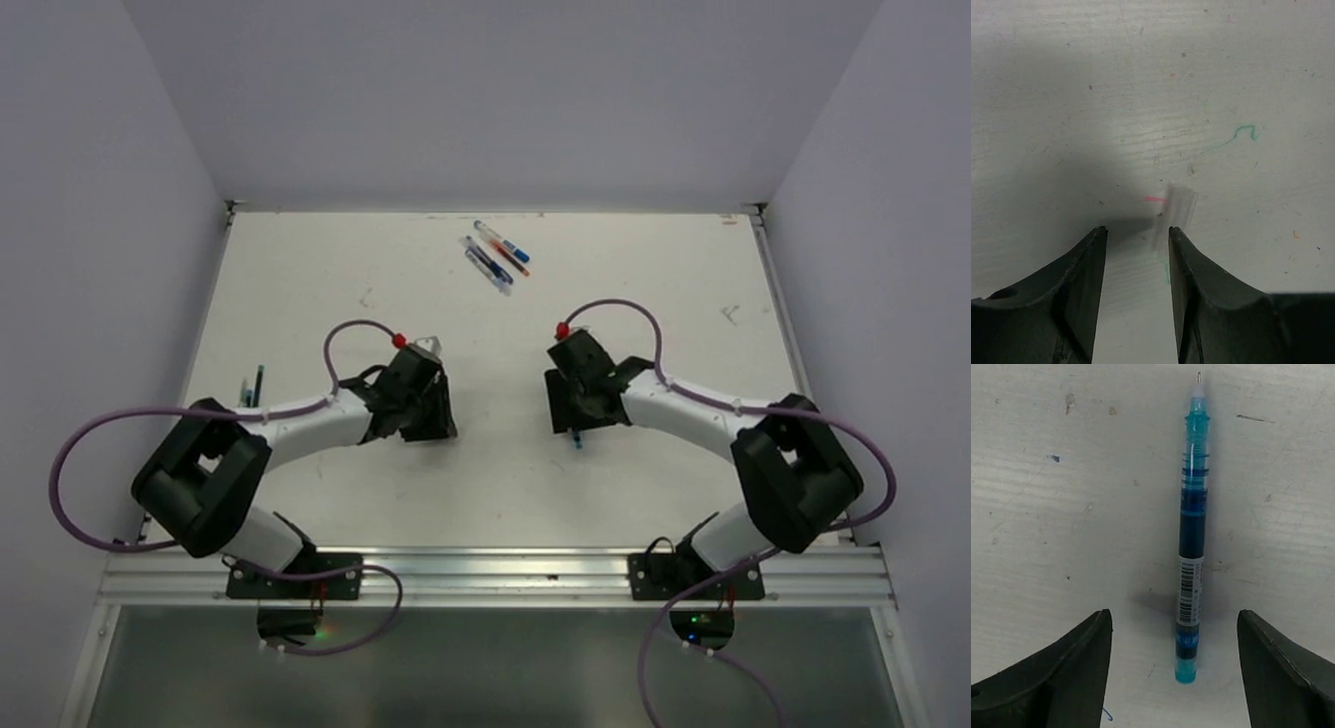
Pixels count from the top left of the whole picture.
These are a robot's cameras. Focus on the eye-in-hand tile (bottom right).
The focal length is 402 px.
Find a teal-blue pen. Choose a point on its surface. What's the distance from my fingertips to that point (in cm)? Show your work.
Where the fingertips would meet: pixel (1173, 599), depth ≈ 14.9 cm
Teal-blue pen: pixel (1190, 556), depth ≈ 14.9 cm
Ahead = object depth - fingertip depth = 14.9 - 14.9 = 0.0 cm
Right of the fingertips ≈ 0.6 cm
Down from the fingertips ≈ -1.6 cm
Total distance = sqrt(ahead^2 + right^2 + down^2) = sqrt(0.0^2 + 0.6^2 + (-1.6)^2) = 1.7 cm
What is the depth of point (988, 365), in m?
0.134
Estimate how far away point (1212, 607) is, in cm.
16.7
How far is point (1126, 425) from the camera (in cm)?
14.0
